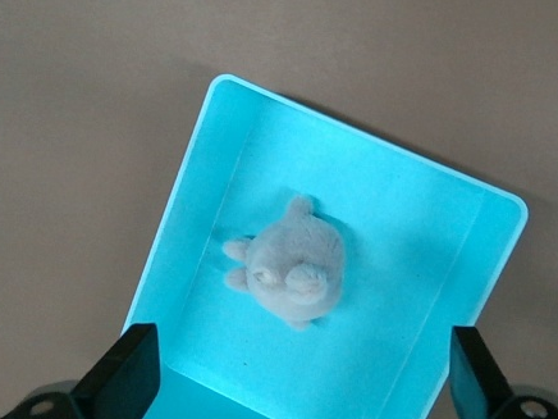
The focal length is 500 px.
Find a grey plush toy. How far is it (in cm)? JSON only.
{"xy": [296, 258], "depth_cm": 39.5}
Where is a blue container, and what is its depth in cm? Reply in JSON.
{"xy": [259, 392], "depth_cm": 49.0}
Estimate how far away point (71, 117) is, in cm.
48.0
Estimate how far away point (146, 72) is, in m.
0.463
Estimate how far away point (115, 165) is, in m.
0.480
